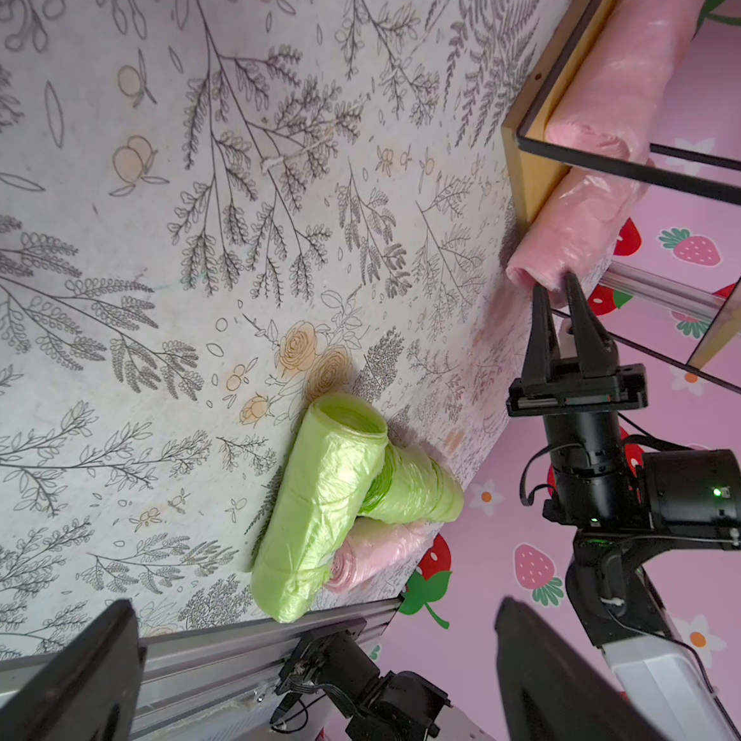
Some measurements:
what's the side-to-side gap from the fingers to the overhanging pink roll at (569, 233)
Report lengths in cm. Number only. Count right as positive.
19.9
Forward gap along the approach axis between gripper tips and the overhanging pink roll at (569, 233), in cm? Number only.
29.6
